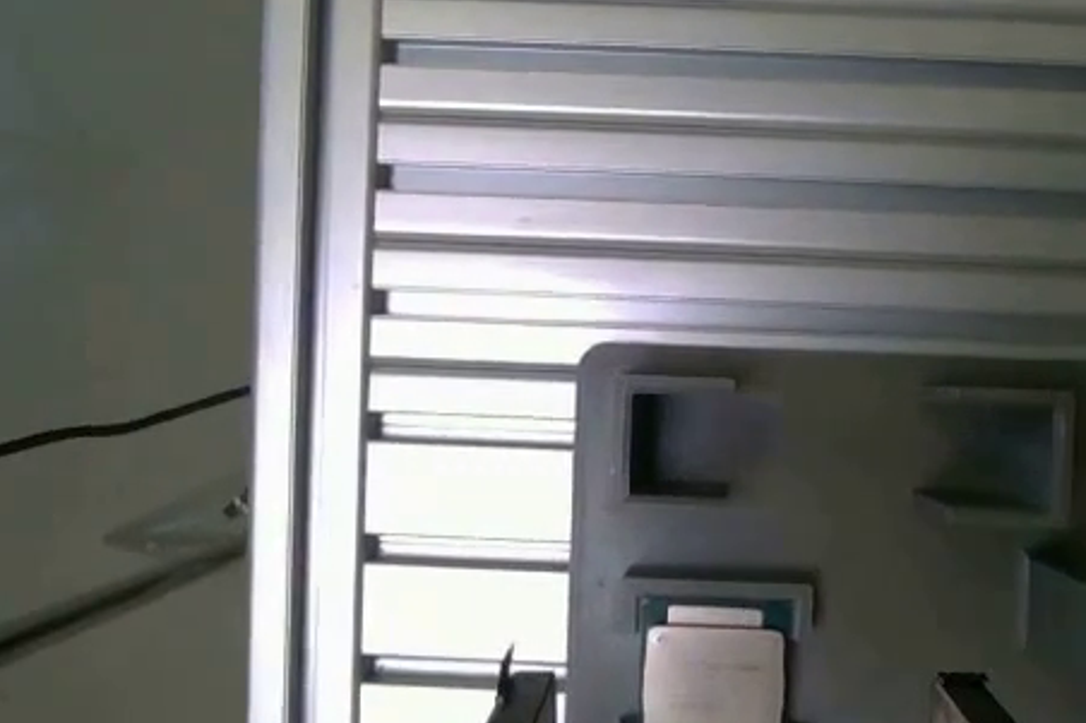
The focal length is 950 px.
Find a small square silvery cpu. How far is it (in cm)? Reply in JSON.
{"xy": [712, 680], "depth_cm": 28.5}
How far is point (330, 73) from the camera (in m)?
0.302
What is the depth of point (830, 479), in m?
0.298
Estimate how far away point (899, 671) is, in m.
0.300
